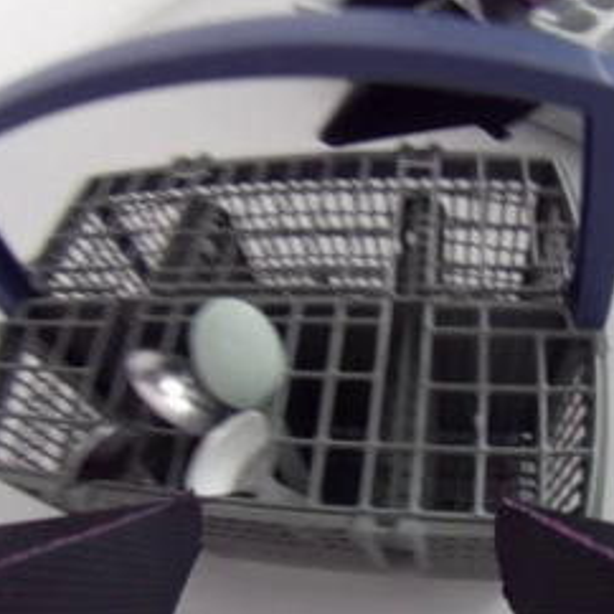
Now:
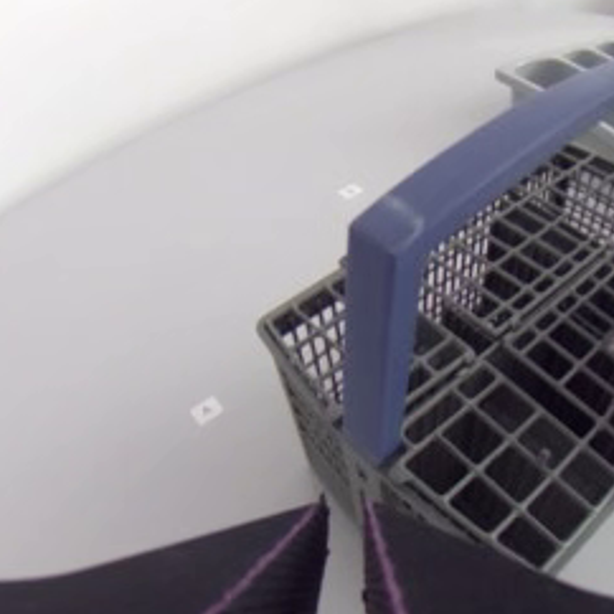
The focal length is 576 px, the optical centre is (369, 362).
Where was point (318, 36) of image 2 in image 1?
[122, 14]
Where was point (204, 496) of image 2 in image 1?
hidden
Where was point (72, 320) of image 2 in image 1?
out of view
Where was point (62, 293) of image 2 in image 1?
out of view
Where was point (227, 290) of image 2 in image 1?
hidden
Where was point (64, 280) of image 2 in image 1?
out of view
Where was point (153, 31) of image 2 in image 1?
out of view
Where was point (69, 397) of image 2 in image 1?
out of view
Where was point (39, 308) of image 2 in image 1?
out of view
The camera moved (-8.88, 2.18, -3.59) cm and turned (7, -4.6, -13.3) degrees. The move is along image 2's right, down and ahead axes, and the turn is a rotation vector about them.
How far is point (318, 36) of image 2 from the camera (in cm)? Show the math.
In image 1: (122, 14)
Lens distortion: too large to triangulate
Depth ≈ 66.5 cm
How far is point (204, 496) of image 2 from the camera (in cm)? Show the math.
In image 1: hidden, so can't triangulate
Depth ≈ 31.4 cm
